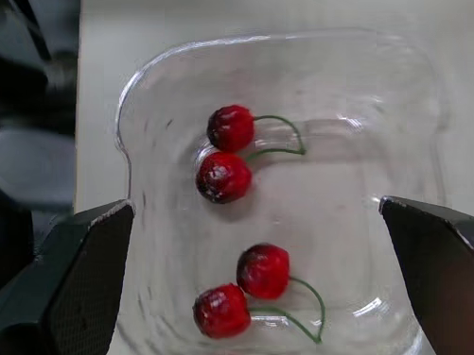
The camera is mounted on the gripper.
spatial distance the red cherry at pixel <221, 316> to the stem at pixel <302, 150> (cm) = 11.2
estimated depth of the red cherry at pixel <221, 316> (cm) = 19.6
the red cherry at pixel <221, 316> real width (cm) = 2.9
